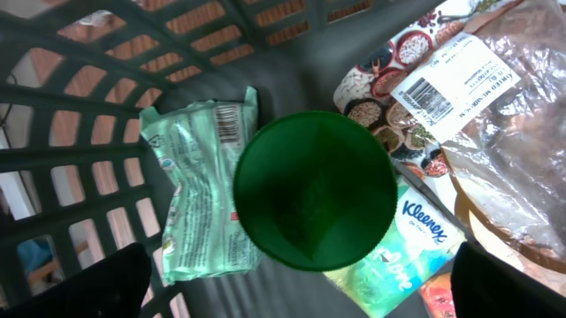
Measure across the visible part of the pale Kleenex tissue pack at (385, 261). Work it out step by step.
Actual size: about 7.2 cm
Endpoints: (352, 298), (435, 207)
Size in pixels = sqrt((435 - 352)^2 + (298 - 207)^2) = 123 px
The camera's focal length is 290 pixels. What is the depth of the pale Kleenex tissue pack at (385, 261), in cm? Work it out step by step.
Depth = focal length * actual size / size in pixels = 290 * 7.2 / 123 = 17.0 cm
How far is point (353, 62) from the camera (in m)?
0.18
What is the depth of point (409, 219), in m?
0.16
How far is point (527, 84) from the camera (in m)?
0.14
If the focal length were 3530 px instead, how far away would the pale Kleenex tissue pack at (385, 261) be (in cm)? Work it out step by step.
Depth = focal length * actual size / size in pixels = 3530 * 7.2 / 123 = 206.6 cm
